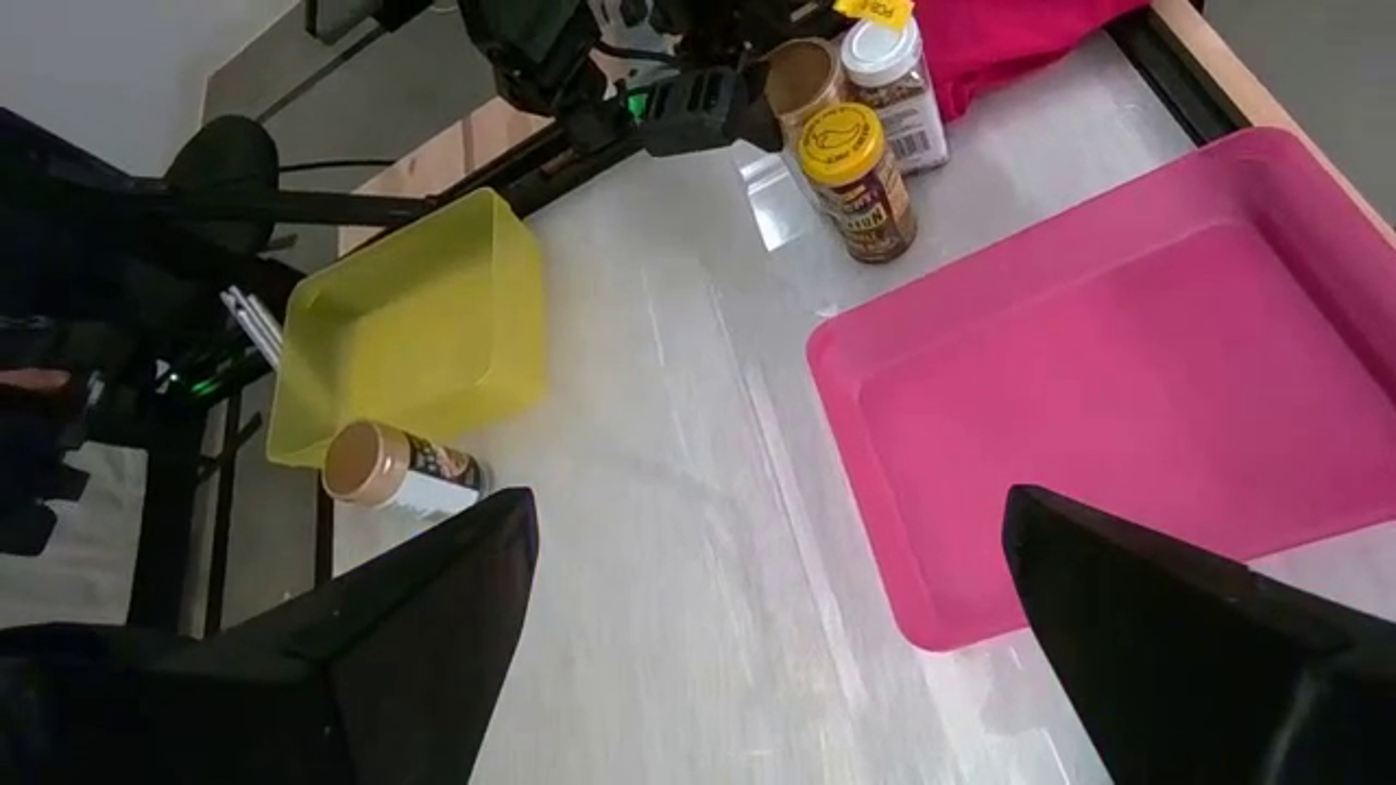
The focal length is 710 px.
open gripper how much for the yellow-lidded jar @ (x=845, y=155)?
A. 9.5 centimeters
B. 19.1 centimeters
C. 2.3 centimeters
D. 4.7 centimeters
D
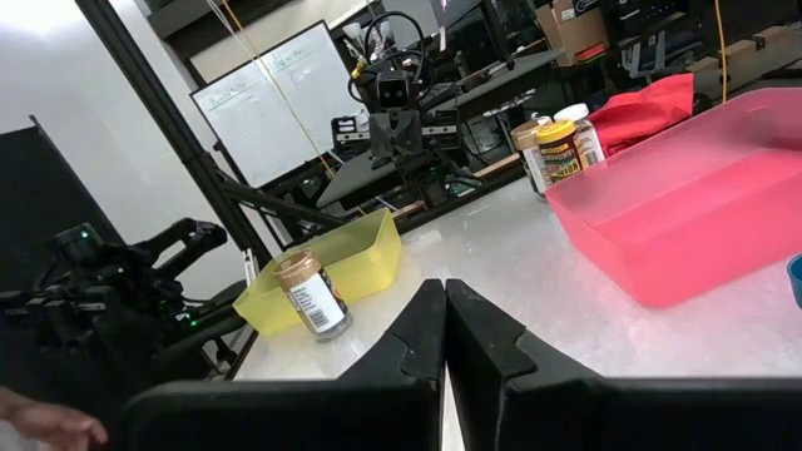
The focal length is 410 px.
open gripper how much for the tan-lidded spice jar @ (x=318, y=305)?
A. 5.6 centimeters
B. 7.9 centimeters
A
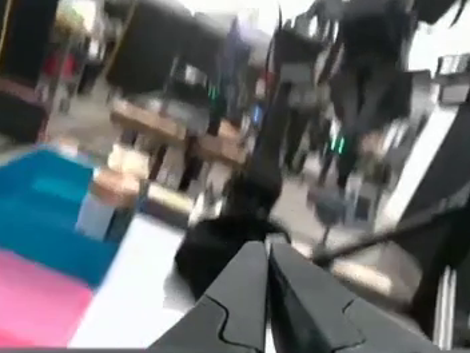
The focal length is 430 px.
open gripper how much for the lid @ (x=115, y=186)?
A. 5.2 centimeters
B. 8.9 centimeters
A
